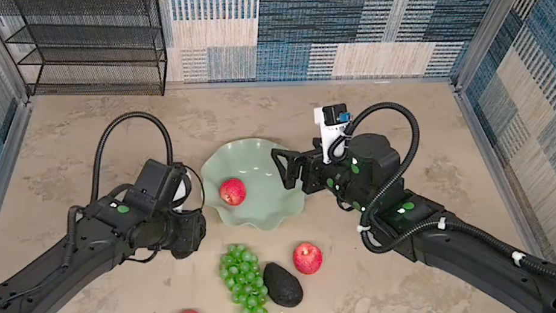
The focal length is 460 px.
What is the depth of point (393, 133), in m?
1.134
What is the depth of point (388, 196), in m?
0.646
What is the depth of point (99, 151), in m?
0.720
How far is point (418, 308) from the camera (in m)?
0.862
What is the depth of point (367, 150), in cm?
63.7
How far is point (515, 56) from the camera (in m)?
1.047
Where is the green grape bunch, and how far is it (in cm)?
(242, 274), 86.8 cm
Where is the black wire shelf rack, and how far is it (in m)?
(73, 27), 1.129 m
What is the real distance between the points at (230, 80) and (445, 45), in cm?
56.7
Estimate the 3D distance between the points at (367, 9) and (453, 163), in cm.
41.7
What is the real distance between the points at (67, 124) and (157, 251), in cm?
55.6
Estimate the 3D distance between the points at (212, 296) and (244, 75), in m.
0.609
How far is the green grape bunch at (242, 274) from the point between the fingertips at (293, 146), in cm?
26.3
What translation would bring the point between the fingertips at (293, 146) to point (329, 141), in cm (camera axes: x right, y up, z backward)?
4.1, 1.2, 10.6
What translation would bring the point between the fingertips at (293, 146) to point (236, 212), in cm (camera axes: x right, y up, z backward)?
-10.0, -14.6, -14.5
